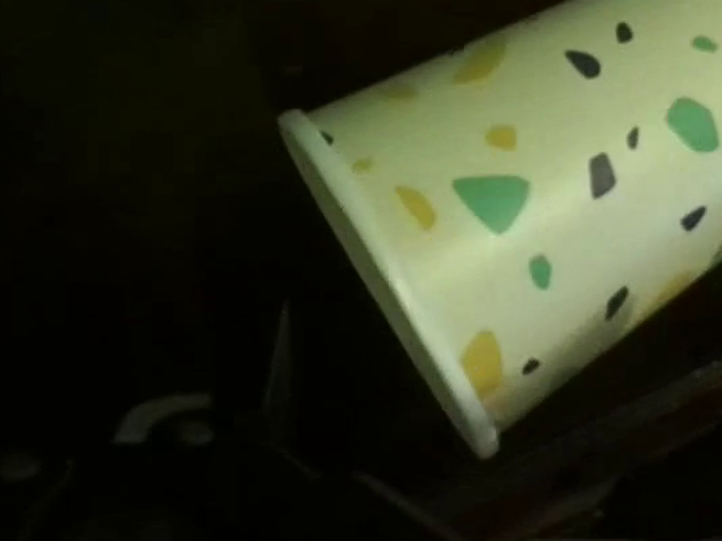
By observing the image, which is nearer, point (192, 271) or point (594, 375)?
point (192, 271)

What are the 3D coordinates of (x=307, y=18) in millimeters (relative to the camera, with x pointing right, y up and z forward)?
(-13, 60, 229)

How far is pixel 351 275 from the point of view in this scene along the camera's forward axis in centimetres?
27.4

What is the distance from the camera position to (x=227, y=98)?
0.24 metres

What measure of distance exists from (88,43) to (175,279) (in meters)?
0.07

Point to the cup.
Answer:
(594, 180)

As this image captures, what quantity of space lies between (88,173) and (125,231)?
19mm

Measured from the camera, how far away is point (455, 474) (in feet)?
1.07

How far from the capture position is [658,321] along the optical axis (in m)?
0.31

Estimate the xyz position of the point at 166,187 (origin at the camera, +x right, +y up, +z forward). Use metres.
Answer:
(-0.049, 0.021, 0.245)

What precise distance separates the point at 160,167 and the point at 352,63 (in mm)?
54

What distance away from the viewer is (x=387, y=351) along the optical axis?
0.957ft

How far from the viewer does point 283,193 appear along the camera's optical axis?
254mm

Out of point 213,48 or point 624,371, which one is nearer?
point 213,48

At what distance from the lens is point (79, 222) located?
9.67 inches

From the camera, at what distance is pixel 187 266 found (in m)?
0.26
